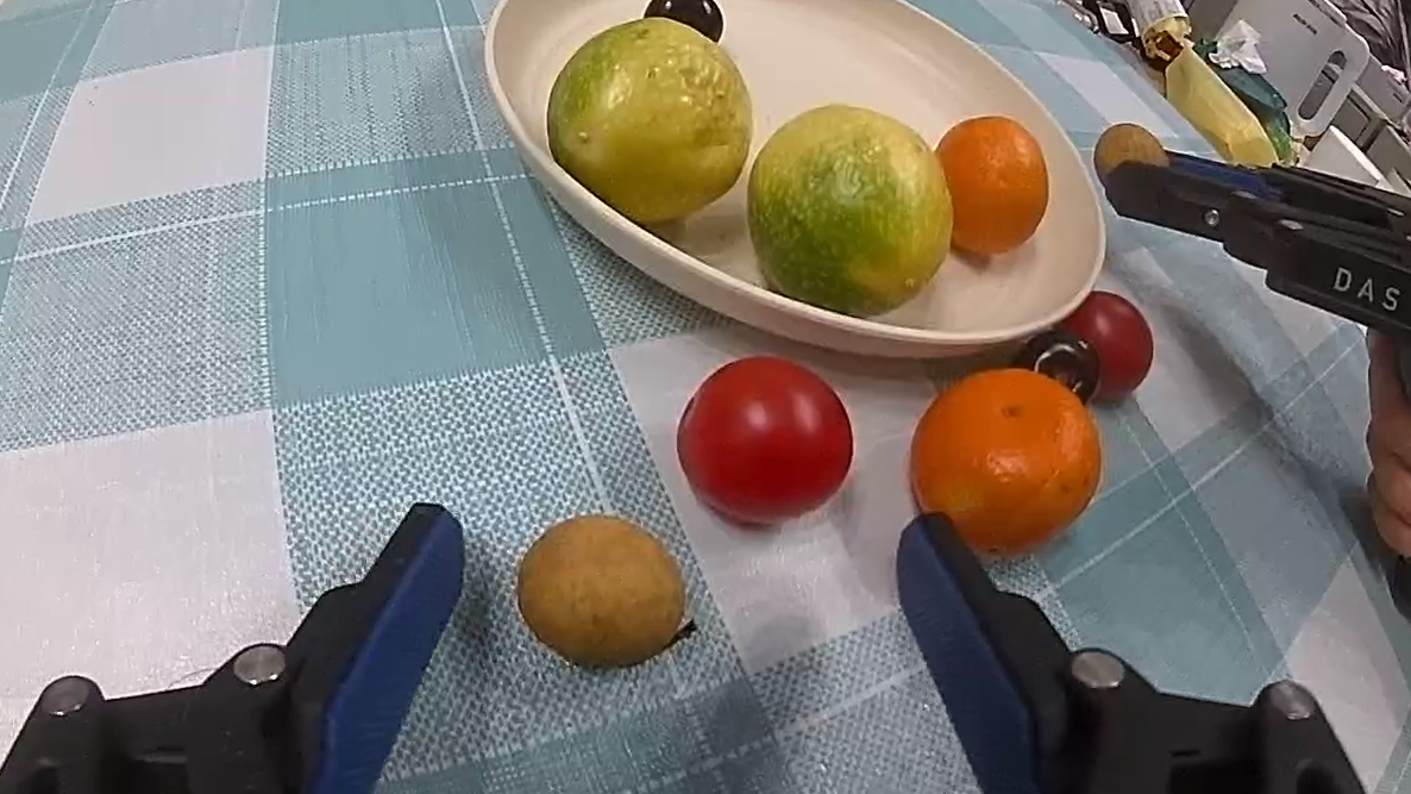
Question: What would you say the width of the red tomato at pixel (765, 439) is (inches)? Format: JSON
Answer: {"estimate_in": 1.2}

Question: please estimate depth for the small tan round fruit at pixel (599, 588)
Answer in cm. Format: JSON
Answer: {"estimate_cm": 10.3}

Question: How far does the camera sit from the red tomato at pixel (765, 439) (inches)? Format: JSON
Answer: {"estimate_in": 4.8}

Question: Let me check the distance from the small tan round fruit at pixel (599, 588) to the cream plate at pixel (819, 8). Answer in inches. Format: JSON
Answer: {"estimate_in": 9.8}

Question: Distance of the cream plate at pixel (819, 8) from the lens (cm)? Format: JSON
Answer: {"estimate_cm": 27.4}

